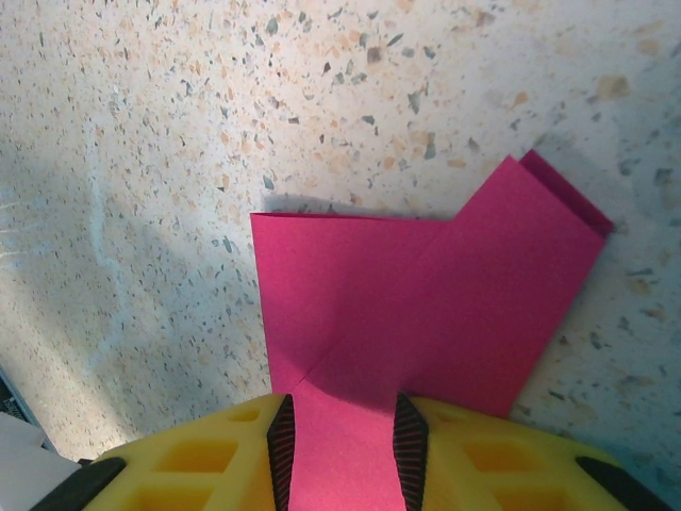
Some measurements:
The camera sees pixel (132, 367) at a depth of 18.9 centimeters.
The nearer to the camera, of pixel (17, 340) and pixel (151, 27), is pixel (151, 27).
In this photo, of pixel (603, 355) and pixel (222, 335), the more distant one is pixel (222, 335).
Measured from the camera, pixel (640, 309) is 6.1 centimeters away.
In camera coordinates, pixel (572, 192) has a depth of 6.3 centimeters.
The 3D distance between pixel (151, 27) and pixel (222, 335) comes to 9.5 centimeters.
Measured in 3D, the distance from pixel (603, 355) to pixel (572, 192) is 2.6 centimeters.
